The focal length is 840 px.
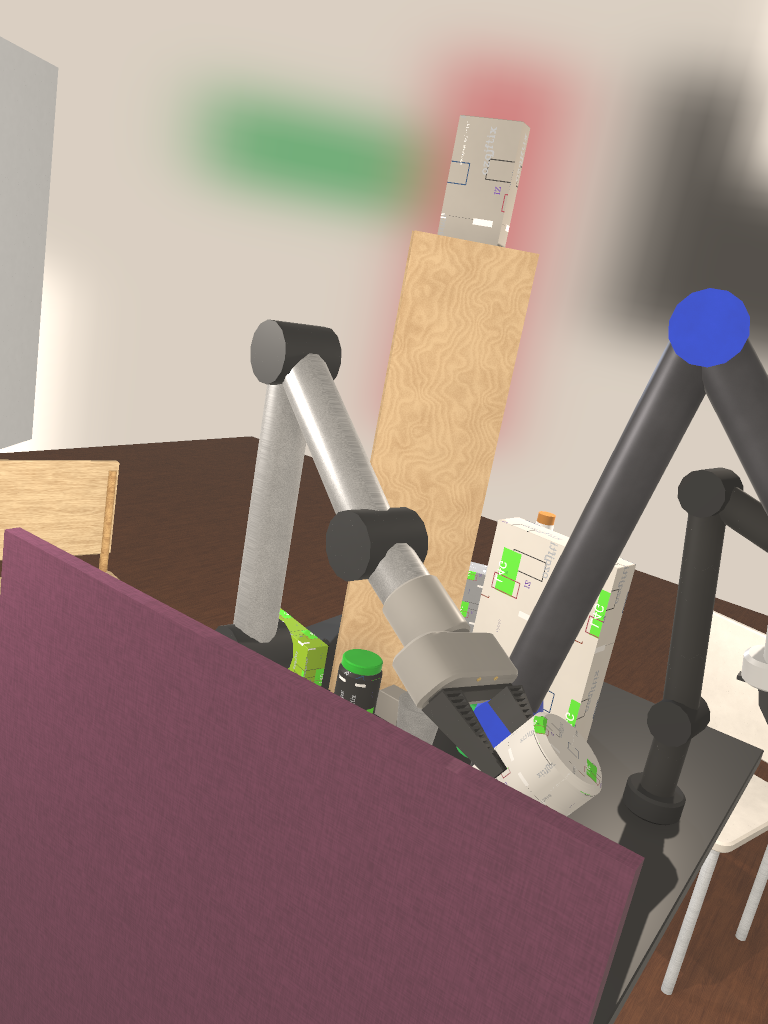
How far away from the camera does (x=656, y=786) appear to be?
3.818ft

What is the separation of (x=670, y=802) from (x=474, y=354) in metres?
0.679

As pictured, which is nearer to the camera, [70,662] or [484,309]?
[70,662]

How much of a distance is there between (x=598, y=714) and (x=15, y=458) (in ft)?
16.670

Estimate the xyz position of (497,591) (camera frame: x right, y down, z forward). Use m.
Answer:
(0.175, 0.122, 1.297)

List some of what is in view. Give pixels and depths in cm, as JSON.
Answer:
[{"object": "jar", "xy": [360, 678], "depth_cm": 125.1}]

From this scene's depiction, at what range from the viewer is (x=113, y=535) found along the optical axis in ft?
14.965

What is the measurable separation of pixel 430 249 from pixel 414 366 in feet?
0.532

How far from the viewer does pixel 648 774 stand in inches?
46.16

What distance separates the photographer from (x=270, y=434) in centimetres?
102.6

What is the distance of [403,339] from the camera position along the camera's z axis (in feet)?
3.944

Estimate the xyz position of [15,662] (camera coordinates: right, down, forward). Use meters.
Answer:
(-0.450, 0.184, 1.029)

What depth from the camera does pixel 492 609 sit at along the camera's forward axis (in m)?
1.306

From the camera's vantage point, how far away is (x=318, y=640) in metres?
1.322

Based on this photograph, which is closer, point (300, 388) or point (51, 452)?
point (300, 388)

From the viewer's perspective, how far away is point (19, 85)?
201.34 inches

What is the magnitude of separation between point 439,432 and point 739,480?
1.356 ft

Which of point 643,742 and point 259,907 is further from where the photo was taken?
point 643,742
